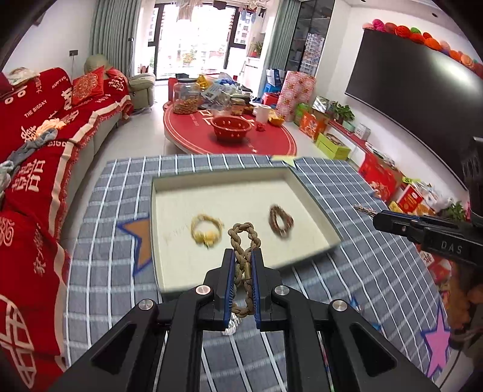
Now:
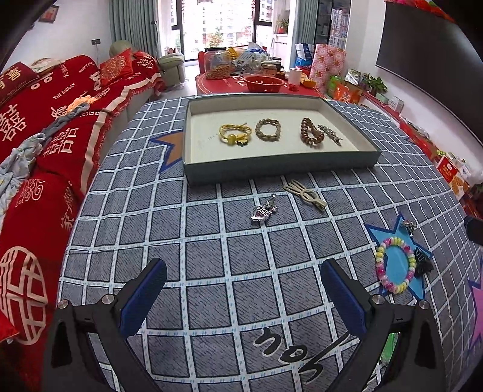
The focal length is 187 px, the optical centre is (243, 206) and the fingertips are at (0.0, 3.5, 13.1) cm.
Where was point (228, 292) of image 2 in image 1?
[211, 384]
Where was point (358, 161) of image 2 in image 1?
[319, 253]
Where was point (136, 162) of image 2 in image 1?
[107, 256]
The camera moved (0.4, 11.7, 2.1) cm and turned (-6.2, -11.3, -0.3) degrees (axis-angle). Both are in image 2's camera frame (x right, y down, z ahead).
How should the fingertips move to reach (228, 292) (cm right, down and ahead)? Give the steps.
In image 1: (211, 384)
Lens distortion: too large to triangulate
Depth by eye ~ 14.3 cm
Right of the camera ~ -1.2 cm
Down from the camera ~ 7.2 cm
From the fingertips = (right, down, depth) - fingertips = (-1.2, 7.2, 14.3) - (0.0, 3.5, 13.1) = (-1.2, 3.7, 1.2) cm
Between the fingers? no
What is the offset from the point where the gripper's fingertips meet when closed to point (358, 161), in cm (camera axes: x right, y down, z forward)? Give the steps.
In image 1: (319, 253)
Lens distortion: too large to triangulate
Depth by eye ~ 23.4 cm
Right of the camera ~ 17.0 cm
Down from the camera ~ -6.7 cm
From the fingertips = (right, down, depth) - fingertips = (17.0, -6.7, 23.4) - (0.0, 3.5, 13.1) = (17.0, -10.2, 10.3) cm
Between the fingers? no
